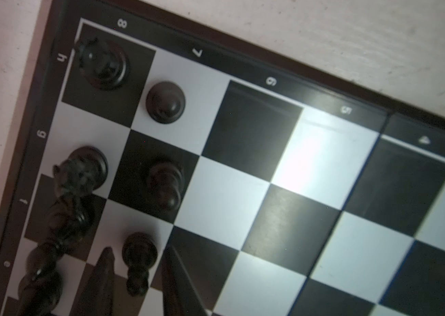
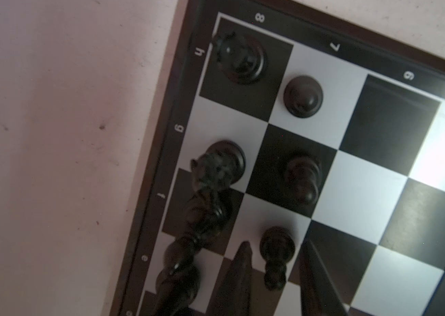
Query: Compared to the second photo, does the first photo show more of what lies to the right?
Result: yes
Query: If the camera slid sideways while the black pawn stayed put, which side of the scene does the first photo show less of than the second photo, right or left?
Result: left
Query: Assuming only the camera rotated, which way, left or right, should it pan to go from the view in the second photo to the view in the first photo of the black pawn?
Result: right
